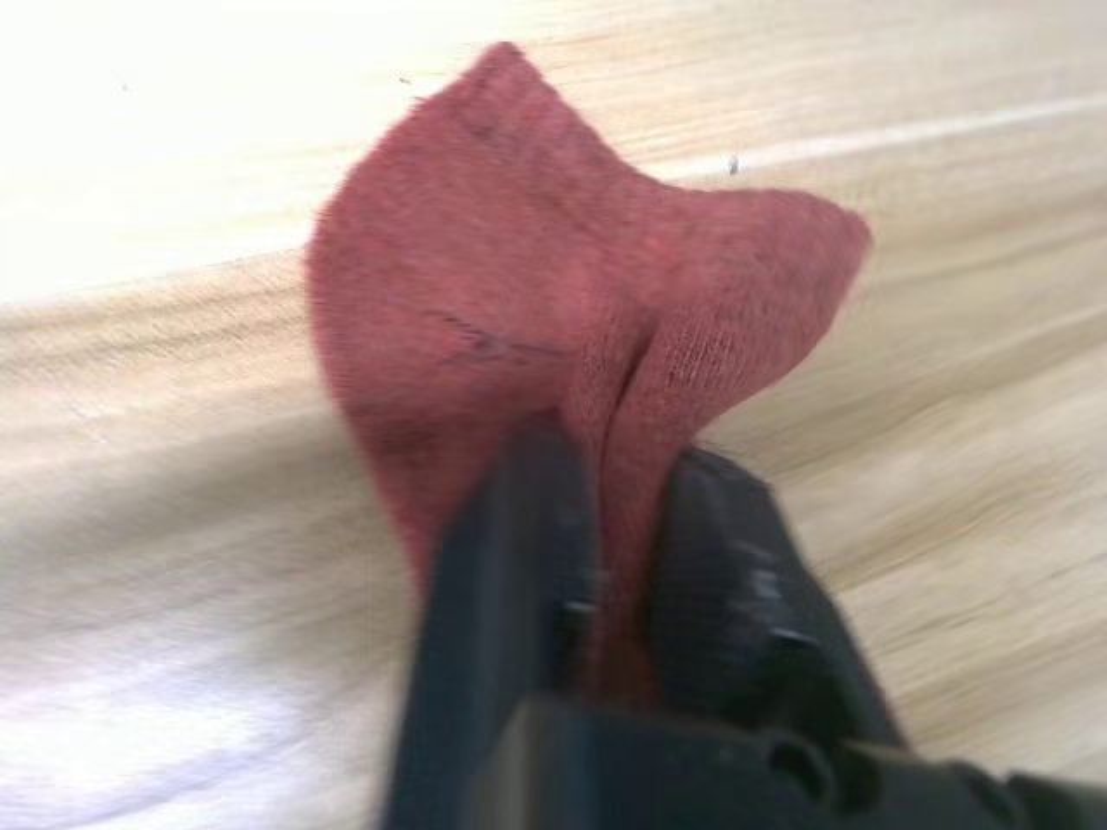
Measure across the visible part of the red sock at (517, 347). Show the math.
Physical span ≈ 6.2 cm
Opposite edges: (312, 244), (692, 436)
Span in pixels = √((692 − 312)² + (436 − 244)²) = 426 px
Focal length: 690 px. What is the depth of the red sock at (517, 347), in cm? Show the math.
Distance from the camera = focal length × physical span ÷ span in pixels = 690 × 6.2 ÷ 426 = 10.0 cm
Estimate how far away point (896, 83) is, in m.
0.14
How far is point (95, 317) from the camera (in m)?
0.10
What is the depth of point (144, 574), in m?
0.09
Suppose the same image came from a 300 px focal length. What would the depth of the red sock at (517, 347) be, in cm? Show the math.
Distance from the camera = focal length × physical span ÷ span in pixels = 300 × 6.2 ÷ 426 = 4.4 cm
